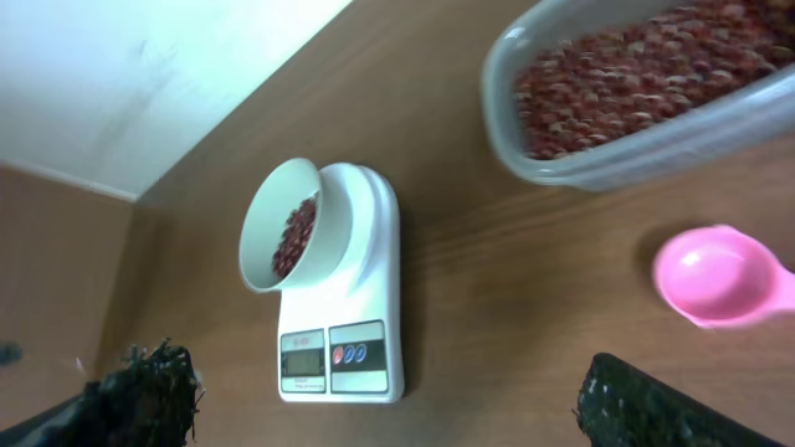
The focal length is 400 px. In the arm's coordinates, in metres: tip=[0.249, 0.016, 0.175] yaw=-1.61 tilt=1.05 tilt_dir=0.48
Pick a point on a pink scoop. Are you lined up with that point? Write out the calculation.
Pink scoop: pixel (724, 281)
Going straight down, the gripper lands at: (612, 391)
Gap right in the image ≈ 0.064 m
Gap up in the image ≈ 0.049 m
Image right, in the arm's axes = (cos(yaw), sin(yaw)) = (cos(-1.61), sin(-1.61)) = (-0.039, -0.999)
Image up, in the arm's axes = (-sin(yaw), cos(yaw)) = (0.999, -0.039)
Move = gap right × image right + gap up × image up = 0.064 × (-0.039, -0.999) + 0.049 × (0.999, -0.039) = (0.046, -0.066) m
Target = tip + move = (0.249, 0.016) + (0.046, -0.066) = (0.295, -0.050) m
Length of the move = √(0.046² + (-0.066)²) = 0.080 m
Lined up (within 0.02 m)? 0.080 ≥ 0.02, so no
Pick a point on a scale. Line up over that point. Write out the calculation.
Scale: pixel (340, 359)
Going straight down, the gripper lands at: (612, 391)
Gap right in the image ≈ -0.205 m
Gap up in the image ≈ 0.029 m
Image right, in the arm's axes = (cos(yaw), sin(yaw)) = (cos(-1.61), sin(-1.61)) = (-0.039, -0.999)
Image up, in the arm's axes = (-sin(yaw), cos(yaw)) = (0.999, -0.039)
Move = gap right × image right + gap up × image up = -0.205 × (-0.039, -0.999) + 0.029 × (0.999, -0.039) = (0.037, 0.204) m
Target = tip + move = (0.249, 0.016) + (0.037, 0.204) = (0.286, 0.220) m
Length of the move = √(0.037² + 0.204²) = 0.207 m
Lined up before moving (within 0.02 m)? 0.207 ≥ 0.02, so no
